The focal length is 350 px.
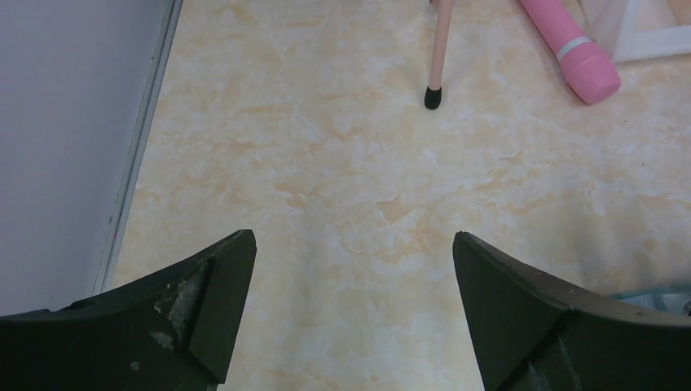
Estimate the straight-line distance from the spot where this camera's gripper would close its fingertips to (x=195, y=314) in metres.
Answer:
0.070

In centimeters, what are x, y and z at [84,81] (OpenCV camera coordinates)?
(-33.4, -14.3, 43.5)

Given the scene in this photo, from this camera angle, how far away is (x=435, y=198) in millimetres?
394

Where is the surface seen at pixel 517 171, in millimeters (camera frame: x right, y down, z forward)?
(187, -27, 394)

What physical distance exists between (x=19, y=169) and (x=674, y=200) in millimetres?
683

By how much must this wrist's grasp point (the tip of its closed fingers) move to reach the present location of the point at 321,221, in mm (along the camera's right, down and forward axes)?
(-34, 10, 251)

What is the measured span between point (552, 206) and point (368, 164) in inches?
8.09

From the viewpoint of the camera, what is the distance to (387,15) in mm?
486

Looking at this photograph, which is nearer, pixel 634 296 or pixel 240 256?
pixel 240 256

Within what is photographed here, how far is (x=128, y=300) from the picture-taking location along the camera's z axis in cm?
7.6

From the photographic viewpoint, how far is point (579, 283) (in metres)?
0.349

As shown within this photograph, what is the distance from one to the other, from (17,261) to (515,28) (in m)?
0.635

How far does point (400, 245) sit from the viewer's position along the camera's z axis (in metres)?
0.381

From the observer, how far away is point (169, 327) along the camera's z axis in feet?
0.267

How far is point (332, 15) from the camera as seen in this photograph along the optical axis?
49.7 centimetres

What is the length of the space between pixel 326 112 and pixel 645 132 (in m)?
0.369

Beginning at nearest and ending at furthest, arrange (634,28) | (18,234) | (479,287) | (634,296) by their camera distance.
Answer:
(479,287)
(634,296)
(18,234)
(634,28)

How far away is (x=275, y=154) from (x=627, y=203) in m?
0.397

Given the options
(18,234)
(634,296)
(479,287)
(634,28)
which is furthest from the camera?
(634,28)

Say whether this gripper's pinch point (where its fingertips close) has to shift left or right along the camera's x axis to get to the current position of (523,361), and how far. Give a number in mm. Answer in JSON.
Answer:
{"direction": "right", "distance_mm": 43}

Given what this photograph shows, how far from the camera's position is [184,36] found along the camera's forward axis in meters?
0.517

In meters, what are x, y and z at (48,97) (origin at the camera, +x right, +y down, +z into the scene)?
(-0.340, -0.111, 0.391)

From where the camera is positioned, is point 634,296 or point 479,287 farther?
point 634,296

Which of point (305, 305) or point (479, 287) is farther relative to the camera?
point (305, 305)

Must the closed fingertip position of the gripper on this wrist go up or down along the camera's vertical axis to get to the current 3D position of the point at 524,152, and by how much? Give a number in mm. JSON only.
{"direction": "up", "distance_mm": 68}

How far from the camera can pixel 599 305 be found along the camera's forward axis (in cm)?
7.3

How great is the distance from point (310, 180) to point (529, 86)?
0.289 metres
